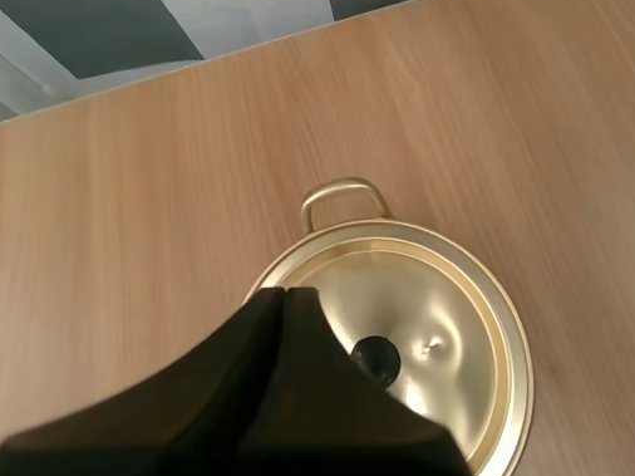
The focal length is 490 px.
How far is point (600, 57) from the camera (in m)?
0.40
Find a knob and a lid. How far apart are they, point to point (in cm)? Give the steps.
Knob: at (374, 358), depth ≈ 25.6 cm
Lid: at (444, 346), depth ≈ 29.3 cm
Gap in the image plane ≈ 4.5 cm
Depth gap = 29.3 - 25.6 = 3.7 cm
Total distance = √(gap in the image plane² + depth gap²) = √(4.5² + 3.7²) = 5.8 cm
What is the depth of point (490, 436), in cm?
26.8
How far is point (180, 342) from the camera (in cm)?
36.4
